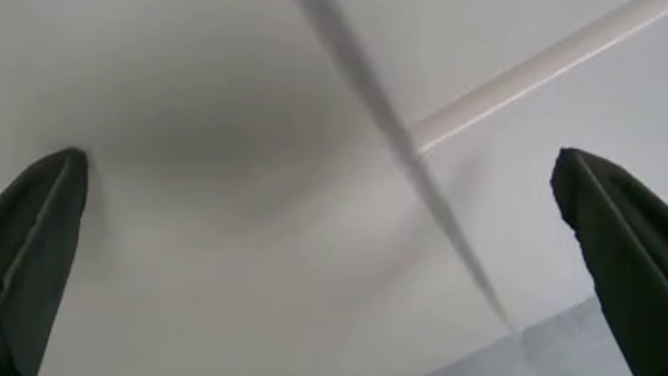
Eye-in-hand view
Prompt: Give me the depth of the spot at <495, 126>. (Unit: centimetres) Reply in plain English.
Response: The estimated depth of the spot at <495, 126> from the camera is 21.9 centimeters.

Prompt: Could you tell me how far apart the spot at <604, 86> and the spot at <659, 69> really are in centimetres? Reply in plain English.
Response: The actual distance between the spot at <604, 86> and the spot at <659, 69> is close to 2.3 centimeters.

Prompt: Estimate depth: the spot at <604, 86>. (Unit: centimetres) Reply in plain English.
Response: The depth of the spot at <604, 86> is 22.6 centimeters.

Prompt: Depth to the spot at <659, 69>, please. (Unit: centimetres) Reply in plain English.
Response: The depth at the spot at <659, 69> is 23.1 centimeters.

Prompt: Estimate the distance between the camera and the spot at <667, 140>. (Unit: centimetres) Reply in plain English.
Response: The distance between the lens and the spot at <667, 140> is 29.2 centimeters.

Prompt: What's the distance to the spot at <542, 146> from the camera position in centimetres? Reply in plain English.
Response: The spot at <542, 146> sits 24.5 centimeters from the camera.

